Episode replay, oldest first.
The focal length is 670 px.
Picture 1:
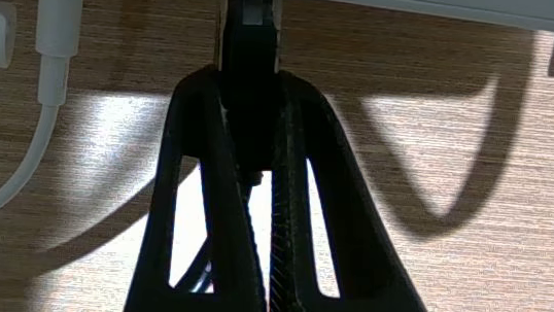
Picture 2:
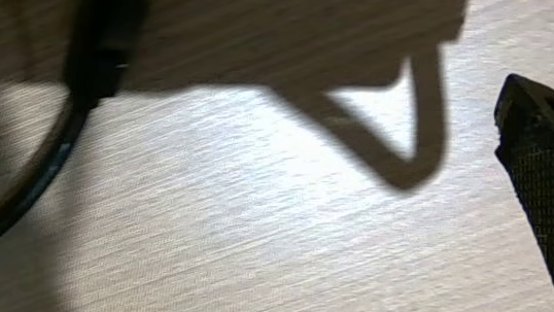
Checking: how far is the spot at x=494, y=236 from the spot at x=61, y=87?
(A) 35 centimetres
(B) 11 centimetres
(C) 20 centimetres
B
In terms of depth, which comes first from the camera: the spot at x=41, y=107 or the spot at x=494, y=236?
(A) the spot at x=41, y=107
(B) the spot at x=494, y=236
A
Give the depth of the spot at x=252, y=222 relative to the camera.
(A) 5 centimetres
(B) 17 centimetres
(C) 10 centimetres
B
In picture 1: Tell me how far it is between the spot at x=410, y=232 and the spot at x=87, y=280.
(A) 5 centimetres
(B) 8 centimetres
B
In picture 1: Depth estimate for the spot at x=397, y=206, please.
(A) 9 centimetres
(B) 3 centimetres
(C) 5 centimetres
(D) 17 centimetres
D
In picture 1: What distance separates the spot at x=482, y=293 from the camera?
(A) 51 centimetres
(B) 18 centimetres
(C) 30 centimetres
B
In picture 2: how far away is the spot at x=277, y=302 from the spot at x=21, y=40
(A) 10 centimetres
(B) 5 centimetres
A
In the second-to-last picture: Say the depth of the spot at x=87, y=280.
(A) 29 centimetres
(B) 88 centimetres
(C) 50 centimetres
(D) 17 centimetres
D
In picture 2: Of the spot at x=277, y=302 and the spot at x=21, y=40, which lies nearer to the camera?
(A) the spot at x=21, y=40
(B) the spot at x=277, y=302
A
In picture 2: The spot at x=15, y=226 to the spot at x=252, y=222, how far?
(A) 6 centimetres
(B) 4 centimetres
A
